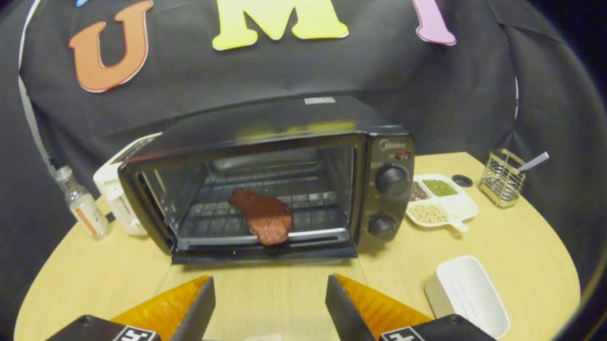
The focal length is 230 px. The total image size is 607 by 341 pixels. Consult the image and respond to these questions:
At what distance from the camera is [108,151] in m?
0.500

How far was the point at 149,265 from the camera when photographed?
0.284m

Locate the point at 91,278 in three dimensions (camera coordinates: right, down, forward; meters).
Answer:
(-0.354, 0.206, 0.225)

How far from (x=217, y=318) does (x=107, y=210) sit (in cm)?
46.4

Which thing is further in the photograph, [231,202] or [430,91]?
[430,91]

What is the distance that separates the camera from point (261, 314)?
0.218m

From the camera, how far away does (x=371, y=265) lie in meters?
0.291

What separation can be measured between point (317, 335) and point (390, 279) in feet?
0.421

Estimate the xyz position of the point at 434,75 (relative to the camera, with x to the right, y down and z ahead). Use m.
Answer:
(0.405, -0.334, 0.566)

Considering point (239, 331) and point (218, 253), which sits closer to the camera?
point (239, 331)

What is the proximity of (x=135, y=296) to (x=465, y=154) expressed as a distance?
33.79 inches

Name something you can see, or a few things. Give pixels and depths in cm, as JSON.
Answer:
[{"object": "white appliance", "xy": [117, 189], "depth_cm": 28.4}, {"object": "desk", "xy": [268, 294], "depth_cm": 25.0}]

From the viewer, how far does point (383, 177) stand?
0.235 m

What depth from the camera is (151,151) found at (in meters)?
0.220

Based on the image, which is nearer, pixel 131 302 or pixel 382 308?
pixel 382 308

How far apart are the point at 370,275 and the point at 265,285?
5.54 inches

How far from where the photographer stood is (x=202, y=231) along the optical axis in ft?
0.972

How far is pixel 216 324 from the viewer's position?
0.648 feet
